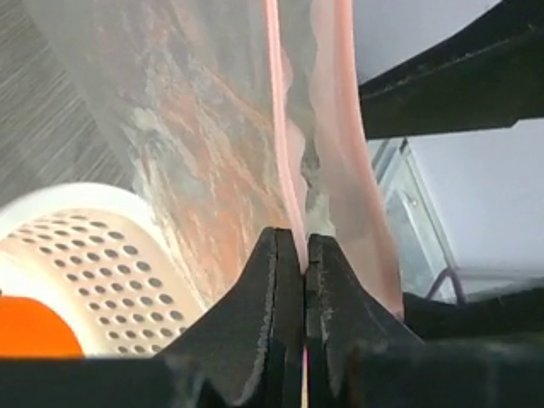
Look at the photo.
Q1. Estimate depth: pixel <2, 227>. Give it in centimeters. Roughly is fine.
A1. Around 25 centimetres.

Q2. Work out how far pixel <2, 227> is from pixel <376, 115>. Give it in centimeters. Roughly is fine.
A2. Around 15 centimetres.

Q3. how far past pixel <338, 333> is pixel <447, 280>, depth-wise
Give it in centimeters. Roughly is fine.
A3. Around 72 centimetres.

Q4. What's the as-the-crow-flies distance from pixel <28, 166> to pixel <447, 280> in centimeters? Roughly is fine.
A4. Around 57 centimetres.

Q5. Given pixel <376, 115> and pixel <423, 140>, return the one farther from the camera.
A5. Pixel <423, 140>.

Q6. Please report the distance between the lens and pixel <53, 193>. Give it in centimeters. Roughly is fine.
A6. Around 27 centimetres.

